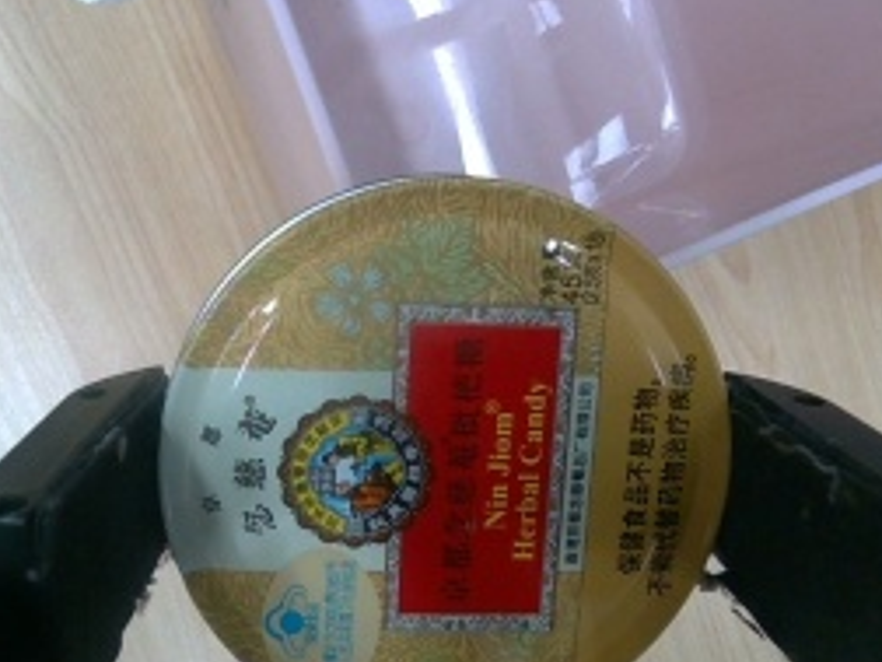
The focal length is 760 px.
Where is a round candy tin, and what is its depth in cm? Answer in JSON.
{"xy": [449, 457], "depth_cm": 8.2}
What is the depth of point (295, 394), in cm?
8.0
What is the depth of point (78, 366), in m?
0.247
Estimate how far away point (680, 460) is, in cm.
8.4
